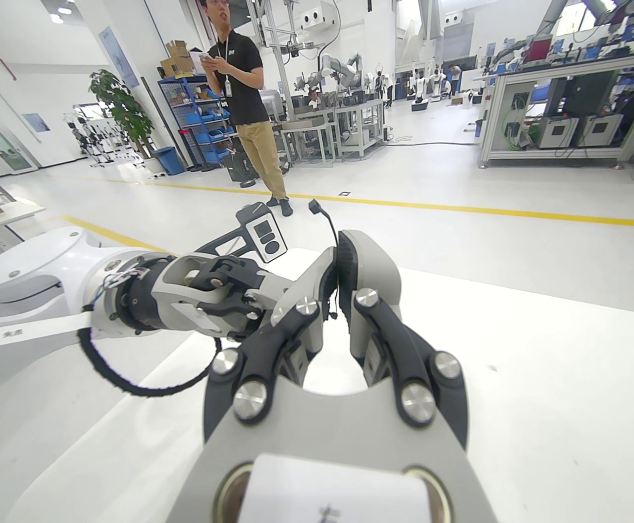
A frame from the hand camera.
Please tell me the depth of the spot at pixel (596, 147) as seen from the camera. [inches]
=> 91.4
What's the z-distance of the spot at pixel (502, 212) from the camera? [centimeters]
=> 192.8
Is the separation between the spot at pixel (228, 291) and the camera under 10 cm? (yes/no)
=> No.
